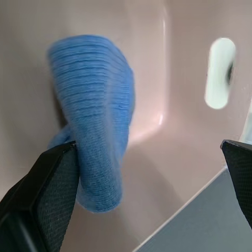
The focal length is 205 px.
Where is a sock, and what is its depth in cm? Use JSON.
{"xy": [99, 117], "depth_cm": 9.3}
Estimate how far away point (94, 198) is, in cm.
9.5
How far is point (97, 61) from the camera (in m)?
0.091
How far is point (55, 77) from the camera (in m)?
0.090
